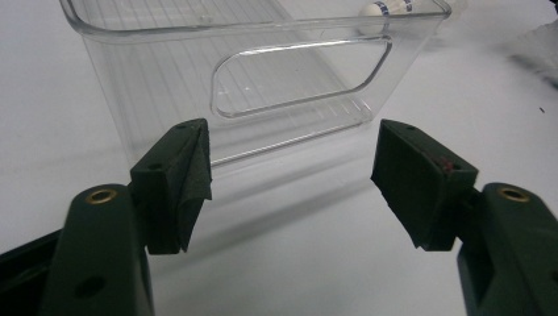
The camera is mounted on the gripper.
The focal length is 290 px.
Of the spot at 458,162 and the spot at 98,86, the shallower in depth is the spot at 458,162.
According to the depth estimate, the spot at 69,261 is 5.3 cm from the camera.
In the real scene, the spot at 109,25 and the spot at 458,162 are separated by 22.3 cm, point to point.
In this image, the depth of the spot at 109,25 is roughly 19.5 cm.
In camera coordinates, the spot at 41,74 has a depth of 16.1 cm.
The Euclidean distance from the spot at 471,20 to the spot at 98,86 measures 41.7 cm.
